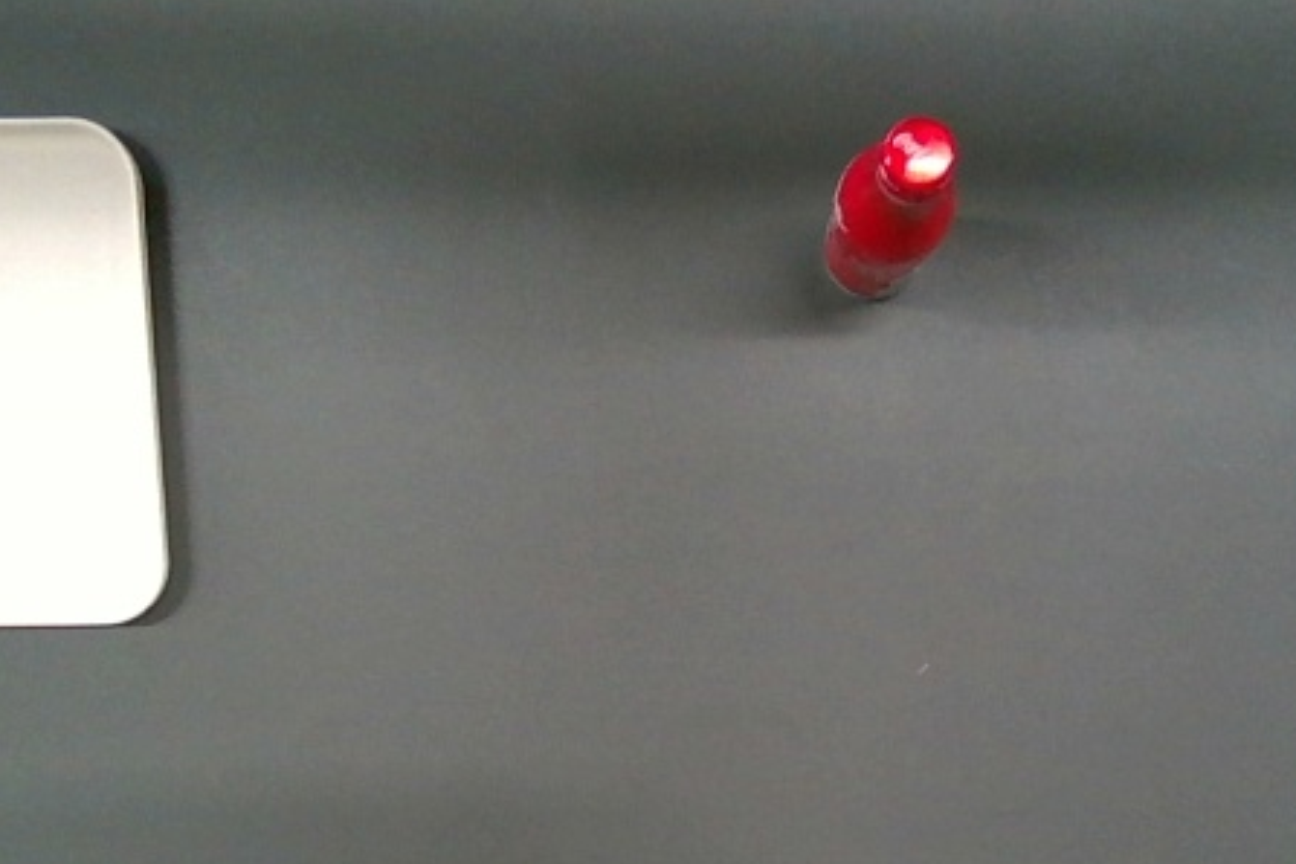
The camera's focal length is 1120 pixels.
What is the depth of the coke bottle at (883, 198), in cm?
47.1
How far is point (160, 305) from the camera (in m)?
0.592
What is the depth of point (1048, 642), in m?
0.611
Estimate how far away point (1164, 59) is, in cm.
58.0
